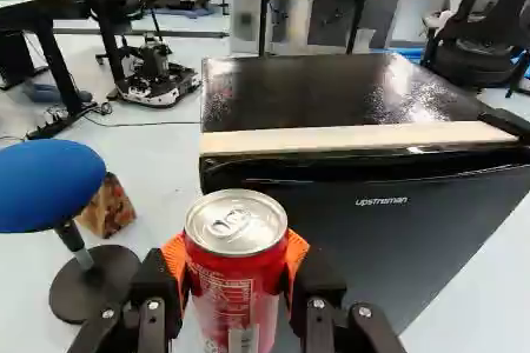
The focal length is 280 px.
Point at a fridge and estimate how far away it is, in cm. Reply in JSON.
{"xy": [376, 231], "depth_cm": 41.9}
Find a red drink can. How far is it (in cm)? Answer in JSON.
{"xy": [232, 301], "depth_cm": 14.6}
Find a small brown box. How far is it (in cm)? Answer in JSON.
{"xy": [107, 207], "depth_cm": 117.1}
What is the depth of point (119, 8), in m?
2.563
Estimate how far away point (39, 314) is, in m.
0.981
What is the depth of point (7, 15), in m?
1.240
